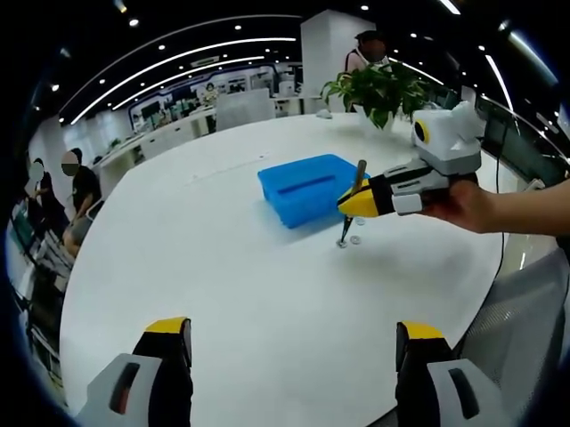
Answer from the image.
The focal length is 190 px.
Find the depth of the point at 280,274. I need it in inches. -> 9.4 inches.
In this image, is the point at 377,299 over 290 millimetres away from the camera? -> No.
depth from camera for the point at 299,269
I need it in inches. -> 9.6 inches.
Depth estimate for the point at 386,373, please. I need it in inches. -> 5.4 inches.
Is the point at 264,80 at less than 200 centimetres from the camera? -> No.
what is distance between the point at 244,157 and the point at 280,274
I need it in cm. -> 41.0 centimetres.
